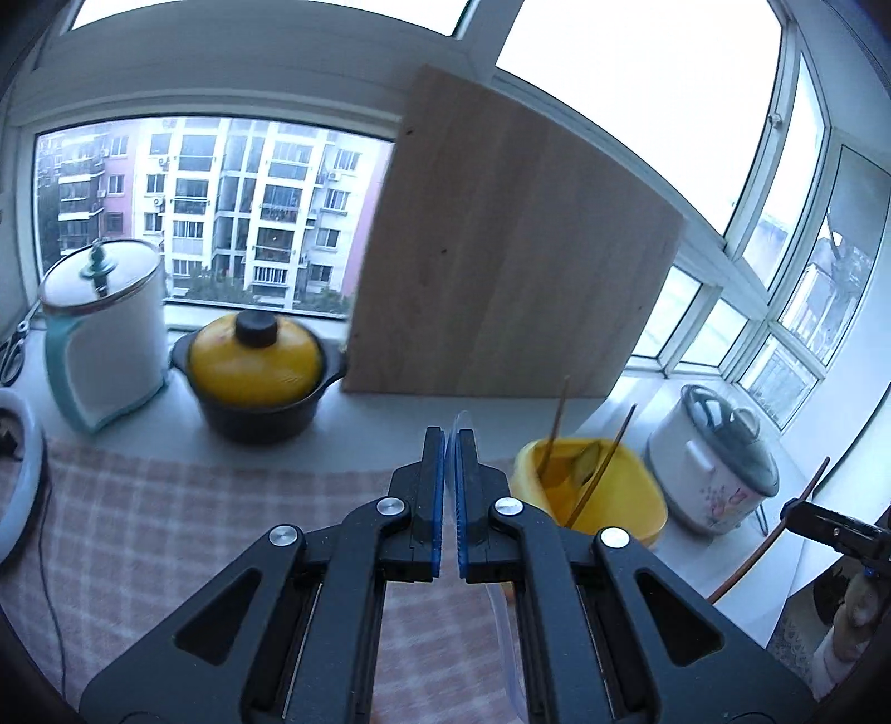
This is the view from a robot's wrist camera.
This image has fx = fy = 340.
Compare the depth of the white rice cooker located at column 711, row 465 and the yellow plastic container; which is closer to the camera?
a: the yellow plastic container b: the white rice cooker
a: the yellow plastic container
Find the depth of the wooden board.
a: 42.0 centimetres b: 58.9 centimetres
a: 42.0 centimetres
